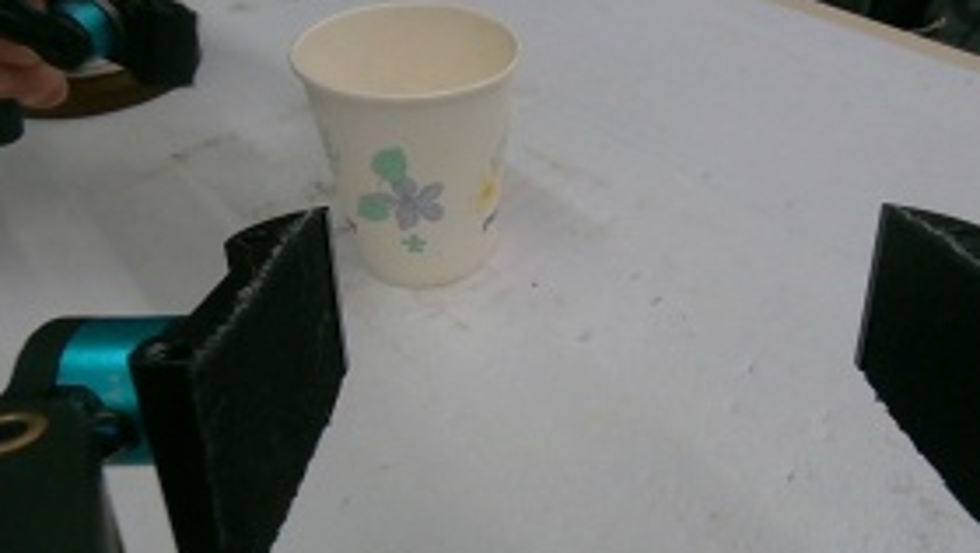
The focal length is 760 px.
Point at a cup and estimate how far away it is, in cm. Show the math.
Position in the image: (404, 64)
Edge pixels: (404, 5), (404, 285)
Apparent span = 285 − 5 = 280 px
True span ≈ 9.8 cm
Distance from the camera = focal length × true span ÷ apparent span = 760 × 9.8 ÷ 280 = 26.6 cm
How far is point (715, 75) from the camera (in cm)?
41.2
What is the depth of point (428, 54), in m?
0.27
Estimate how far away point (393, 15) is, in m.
0.27
